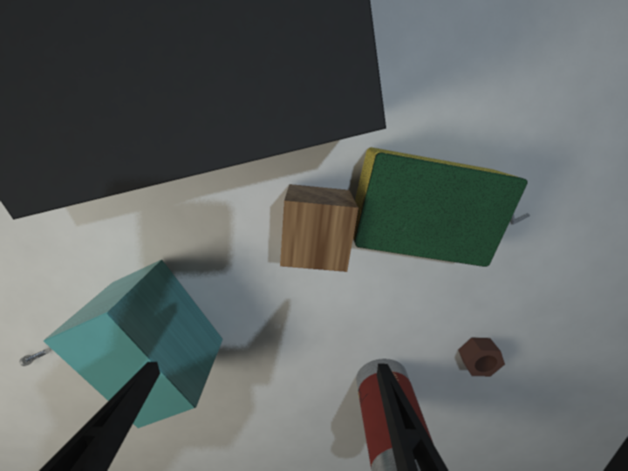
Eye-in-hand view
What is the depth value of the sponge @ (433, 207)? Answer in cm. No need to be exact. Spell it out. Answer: nineteen centimetres
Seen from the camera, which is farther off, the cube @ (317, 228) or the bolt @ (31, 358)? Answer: the bolt
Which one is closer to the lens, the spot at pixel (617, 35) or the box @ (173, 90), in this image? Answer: the box @ (173, 90)
